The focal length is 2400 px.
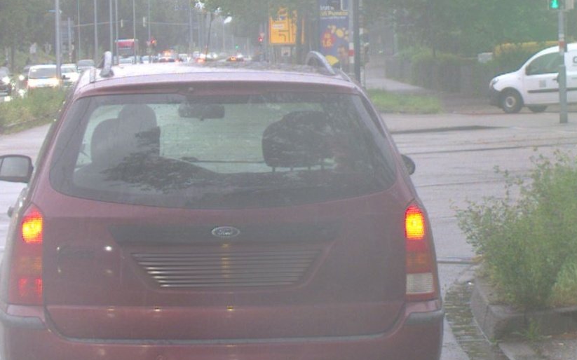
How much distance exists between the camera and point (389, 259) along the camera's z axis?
27.0ft

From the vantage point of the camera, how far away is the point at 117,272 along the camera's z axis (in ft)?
26.8

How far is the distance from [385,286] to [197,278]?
0.64 meters

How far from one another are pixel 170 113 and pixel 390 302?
100 cm

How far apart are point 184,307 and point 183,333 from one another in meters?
0.08

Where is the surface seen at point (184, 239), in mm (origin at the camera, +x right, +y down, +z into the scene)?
(-352, 202, 8134)

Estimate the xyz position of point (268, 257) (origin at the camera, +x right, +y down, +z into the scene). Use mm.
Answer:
(-67, 262, 8172)

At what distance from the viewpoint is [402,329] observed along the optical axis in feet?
27.0

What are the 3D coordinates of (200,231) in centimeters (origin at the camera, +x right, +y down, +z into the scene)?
(-30, 17, 813)

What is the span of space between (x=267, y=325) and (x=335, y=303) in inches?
9.5

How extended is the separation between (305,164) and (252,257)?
37 cm

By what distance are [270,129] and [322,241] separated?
0.44m

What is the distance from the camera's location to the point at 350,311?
26.8 feet

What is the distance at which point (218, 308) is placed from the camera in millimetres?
8138

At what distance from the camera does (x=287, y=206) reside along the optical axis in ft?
26.7

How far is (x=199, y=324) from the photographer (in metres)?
8.15

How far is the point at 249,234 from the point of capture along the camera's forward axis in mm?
8150

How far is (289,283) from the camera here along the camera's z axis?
8173 mm
